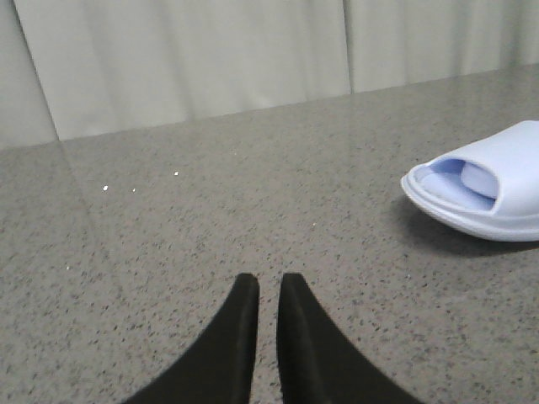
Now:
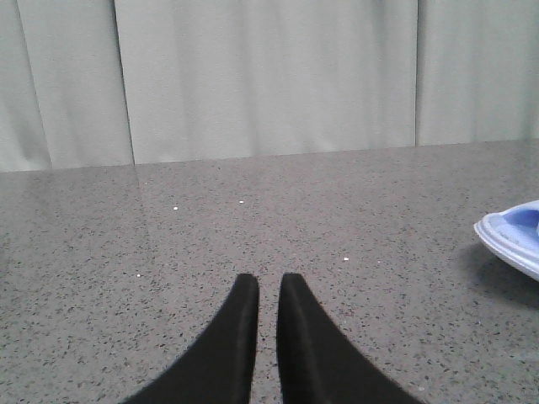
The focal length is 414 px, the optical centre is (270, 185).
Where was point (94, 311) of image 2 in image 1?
[21, 314]
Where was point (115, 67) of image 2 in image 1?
[18, 35]
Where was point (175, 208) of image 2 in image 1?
[105, 187]
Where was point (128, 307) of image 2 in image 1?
[58, 305]
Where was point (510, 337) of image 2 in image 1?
[437, 287]
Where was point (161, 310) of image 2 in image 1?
[93, 304]
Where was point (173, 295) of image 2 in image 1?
[105, 285]
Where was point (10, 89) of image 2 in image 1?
out of view
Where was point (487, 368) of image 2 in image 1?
[415, 321]
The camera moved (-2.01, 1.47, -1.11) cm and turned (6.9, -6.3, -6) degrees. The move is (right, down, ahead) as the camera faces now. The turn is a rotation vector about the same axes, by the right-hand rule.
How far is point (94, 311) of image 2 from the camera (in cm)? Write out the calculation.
Match in image 1: (21, 314)
Lens distortion: small
Corrected for the turn = (21, 314) rotated by (-6.9, 6.3, 6) degrees = (57, 337)
Parallax in x = 57 - 94 = -37 px
Pixels from centre = 57 - 270 = -213 px
Depth = (focal length × move right - pixels from centre × move ahead) / parallax = (414 × (-2.01) - (-213) × (-1.11)) / (-37) = (-832.14 - 236.43) / (-37) = -1068.57 / (-37) = 28.9 cm
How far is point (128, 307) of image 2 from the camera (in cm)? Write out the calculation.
Match in image 1: (58, 305)
Lens distortion: small
Corrected for the turn = (58, 305) rotated by (-6.9, 6.3, 6) degrees = (92, 333)
Parallax in x = 92 - 128 = -36 px
Pixels from centre = 92 - 270 = -178 px
Depth = (focal length × move right - pixels from centre × move ahead) / parallax = (414 × (-2.01) - (-178) × (-1.11)) / (-36) = (-832.14 - 197.58) / (-36) = -1029.72 / (-36) = 28.6 cm
